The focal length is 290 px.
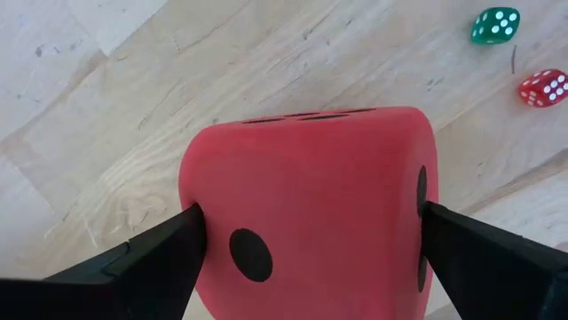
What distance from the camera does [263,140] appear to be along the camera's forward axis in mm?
90

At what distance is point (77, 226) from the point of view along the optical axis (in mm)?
146

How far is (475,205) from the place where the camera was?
0.124 meters

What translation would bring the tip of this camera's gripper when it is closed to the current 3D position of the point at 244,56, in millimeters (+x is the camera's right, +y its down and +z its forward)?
(-27, -62, 6)

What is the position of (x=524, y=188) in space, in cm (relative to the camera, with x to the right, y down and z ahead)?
(10.1, 1.1, 12.0)

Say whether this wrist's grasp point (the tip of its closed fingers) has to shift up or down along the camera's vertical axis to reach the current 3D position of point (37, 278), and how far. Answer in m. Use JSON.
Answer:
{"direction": "down", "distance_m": 0.045}

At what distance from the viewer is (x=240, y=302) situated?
0.102 meters

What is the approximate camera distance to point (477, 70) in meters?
0.110

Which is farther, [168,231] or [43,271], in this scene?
[43,271]

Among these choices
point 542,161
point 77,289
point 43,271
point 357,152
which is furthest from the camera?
point 43,271

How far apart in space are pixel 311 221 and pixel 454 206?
0.256 ft

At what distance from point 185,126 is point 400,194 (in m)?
0.092

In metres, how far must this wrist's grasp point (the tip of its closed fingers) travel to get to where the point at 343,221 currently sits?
0.029

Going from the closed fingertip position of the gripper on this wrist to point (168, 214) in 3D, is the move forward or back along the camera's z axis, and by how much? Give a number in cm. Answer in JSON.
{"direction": "forward", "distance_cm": 3.0}

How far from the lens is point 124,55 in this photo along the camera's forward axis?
120 mm

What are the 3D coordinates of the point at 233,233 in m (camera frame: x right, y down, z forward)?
(-0.018, 0.024, 0.097)

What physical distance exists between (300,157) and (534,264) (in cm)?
5.9

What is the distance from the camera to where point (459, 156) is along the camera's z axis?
0.119 m

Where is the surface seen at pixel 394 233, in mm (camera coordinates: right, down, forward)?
(30, 19, 79)

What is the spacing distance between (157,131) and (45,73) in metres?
0.055

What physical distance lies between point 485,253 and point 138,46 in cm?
14.1

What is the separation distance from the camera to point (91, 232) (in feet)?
0.480

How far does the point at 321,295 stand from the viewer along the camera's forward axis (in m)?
0.087

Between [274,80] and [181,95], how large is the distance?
0.133 ft

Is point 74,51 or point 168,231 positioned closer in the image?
point 168,231

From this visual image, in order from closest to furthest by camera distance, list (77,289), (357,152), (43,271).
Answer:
(77,289)
(357,152)
(43,271)

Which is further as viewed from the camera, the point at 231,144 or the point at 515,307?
the point at 231,144
